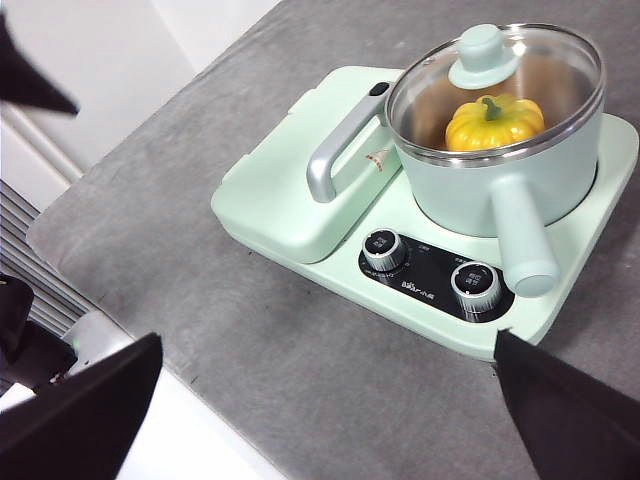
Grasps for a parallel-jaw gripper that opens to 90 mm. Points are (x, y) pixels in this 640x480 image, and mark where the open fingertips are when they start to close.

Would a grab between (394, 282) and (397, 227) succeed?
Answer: No

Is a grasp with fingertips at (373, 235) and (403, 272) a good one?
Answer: Yes

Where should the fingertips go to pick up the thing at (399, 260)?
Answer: [[371, 228], [402, 283]]

